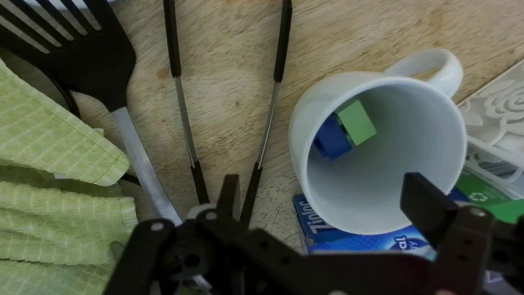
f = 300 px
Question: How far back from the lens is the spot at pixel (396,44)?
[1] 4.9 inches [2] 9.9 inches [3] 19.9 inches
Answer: 2

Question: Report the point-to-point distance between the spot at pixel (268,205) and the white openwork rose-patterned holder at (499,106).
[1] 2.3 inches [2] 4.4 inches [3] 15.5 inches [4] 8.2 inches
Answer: 4

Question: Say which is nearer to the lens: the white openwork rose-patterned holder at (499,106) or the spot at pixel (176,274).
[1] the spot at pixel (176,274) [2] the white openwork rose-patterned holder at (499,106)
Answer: 1

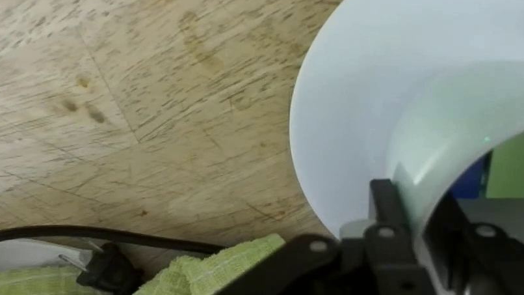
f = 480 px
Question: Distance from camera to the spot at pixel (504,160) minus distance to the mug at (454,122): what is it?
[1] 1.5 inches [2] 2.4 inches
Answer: 1

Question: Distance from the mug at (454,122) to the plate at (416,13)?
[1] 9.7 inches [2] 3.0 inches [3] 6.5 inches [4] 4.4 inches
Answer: 2

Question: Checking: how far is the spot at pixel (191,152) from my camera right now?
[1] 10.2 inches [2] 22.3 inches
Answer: 1

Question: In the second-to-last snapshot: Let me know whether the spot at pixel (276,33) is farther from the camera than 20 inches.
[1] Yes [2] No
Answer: 2

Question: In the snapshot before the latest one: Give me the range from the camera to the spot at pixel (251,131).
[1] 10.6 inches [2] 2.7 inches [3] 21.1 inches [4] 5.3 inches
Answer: 1

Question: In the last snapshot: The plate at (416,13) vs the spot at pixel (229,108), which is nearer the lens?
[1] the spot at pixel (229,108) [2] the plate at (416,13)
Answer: 2

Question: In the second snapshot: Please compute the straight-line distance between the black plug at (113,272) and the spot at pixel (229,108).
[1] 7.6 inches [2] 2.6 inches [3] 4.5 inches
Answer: 3

